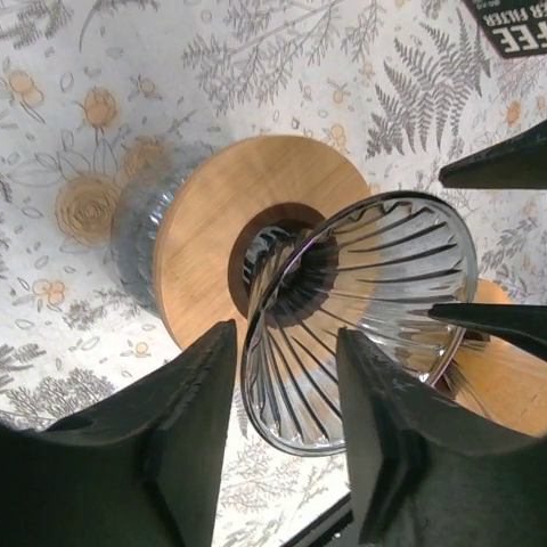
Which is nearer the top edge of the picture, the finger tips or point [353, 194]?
Point [353, 194] is closer to the top edge than the finger tips.
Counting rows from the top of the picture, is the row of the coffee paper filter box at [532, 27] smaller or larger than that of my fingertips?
The row number is smaller for the coffee paper filter box at [532, 27].
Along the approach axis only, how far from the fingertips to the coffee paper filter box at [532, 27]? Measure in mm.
313mm in the pointing direction.
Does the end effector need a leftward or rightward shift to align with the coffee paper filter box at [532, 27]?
From what I can see, right.
